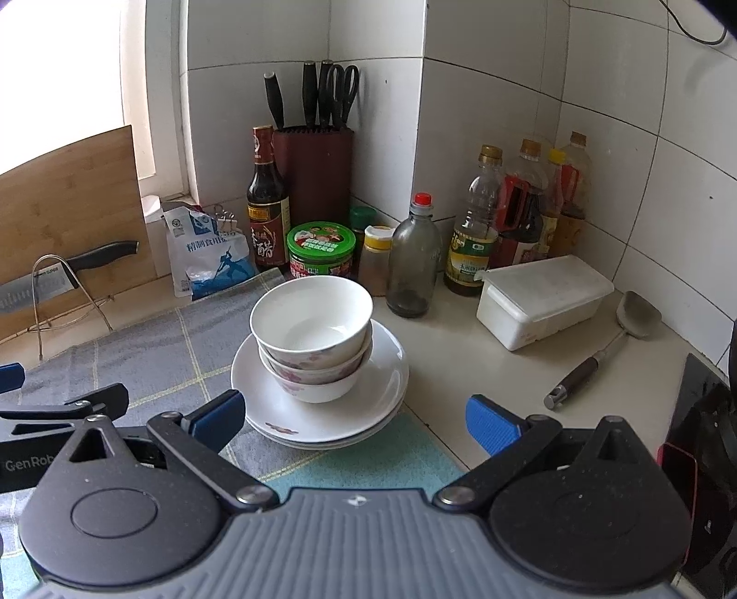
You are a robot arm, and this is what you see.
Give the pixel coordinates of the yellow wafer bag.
yellow wafer bag not visible
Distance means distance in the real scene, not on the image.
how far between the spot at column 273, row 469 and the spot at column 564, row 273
approximately 17.4 inches
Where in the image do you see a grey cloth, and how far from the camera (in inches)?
column 138, row 350, 15.9 inches
